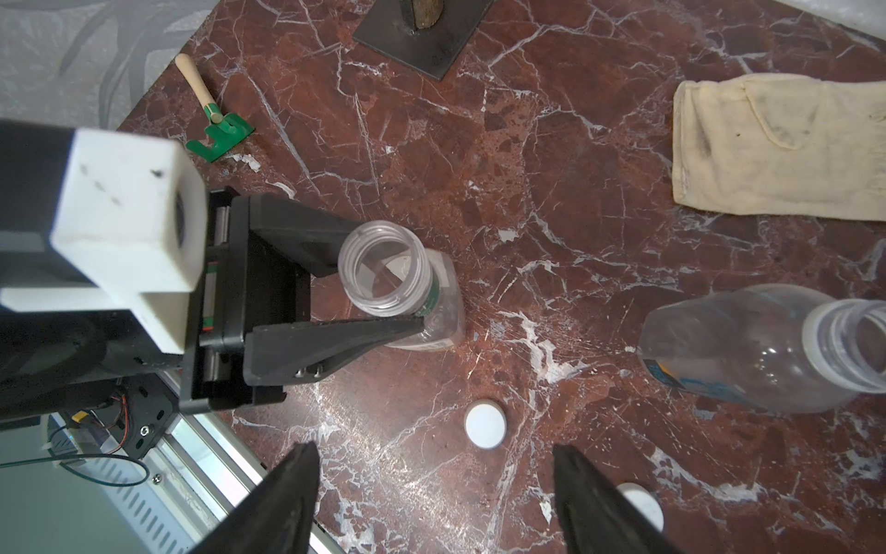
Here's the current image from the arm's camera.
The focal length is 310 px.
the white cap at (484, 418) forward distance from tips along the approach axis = 6 inches
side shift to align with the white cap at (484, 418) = Right by 2 inches
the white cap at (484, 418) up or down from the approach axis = Down
